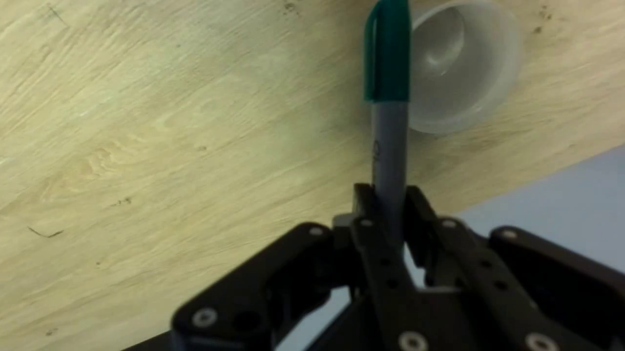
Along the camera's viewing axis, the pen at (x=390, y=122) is 0.153 metres out.
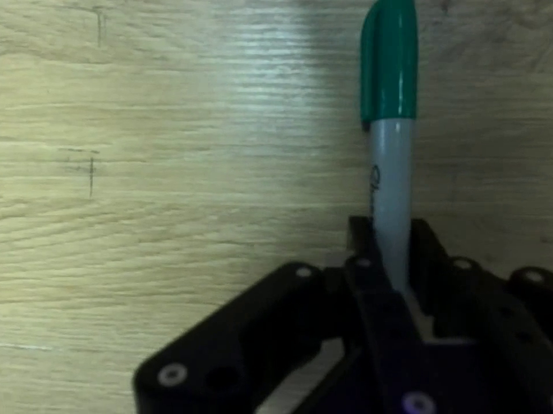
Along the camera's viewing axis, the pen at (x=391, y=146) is 0.153 metres out.
